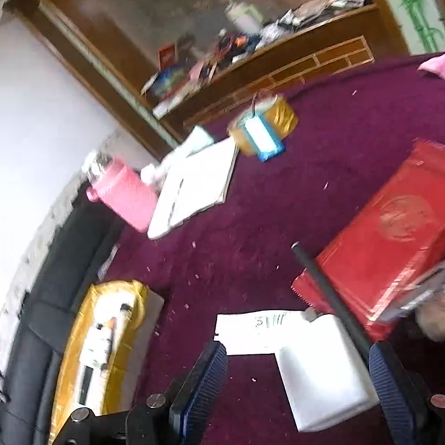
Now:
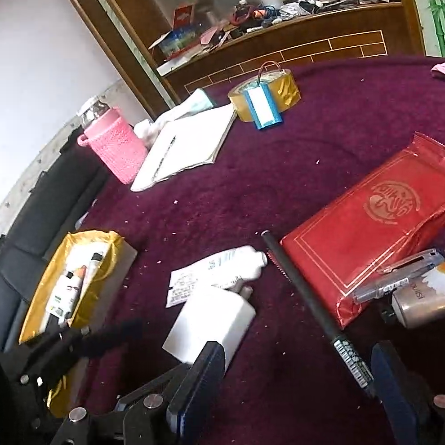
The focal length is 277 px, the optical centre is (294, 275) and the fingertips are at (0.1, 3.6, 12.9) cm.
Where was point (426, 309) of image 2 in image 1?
out of view
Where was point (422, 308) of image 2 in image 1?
out of view
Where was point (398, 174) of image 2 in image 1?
[407, 187]
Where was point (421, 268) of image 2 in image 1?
[442, 279]
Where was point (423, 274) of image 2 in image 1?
out of view
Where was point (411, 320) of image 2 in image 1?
[439, 333]
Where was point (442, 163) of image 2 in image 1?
out of view
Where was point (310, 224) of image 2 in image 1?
[328, 252]
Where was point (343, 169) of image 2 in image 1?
[351, 190]
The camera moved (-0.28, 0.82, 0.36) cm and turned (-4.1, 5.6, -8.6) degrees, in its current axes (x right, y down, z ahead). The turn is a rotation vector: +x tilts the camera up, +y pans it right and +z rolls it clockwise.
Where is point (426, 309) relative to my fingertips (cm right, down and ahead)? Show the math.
Same point in image 1: out of view, so can't triangulate
Depth: about 13.7 cm
Right of the camera: about 7.1 cm
Down from the camera: about 1.8 cm
From the fingertips = (right, down, depth) - fingertips = (7.1, 1.8, 13.7) - (0.1, 3.6, 12.9) = (7.0, -1.8, 0.8) cm
If I closed now, would that point be between the fingertips? no
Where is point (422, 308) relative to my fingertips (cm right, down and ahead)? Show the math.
Same point in image 1: out of view, so can't triangulate
Depth: about 13.8 cm
Right of the camera: about 6.9 cm
Down from the camera: about 1.7 cm
From the fingertips = (right, down, depth) - fingertips = (6.9, 1.7, 13.8) - (0.1, 3.6, 12.9) = (6.8, -1.9, 0.9) cm
If I closed now, would that point be between the fingertips? no
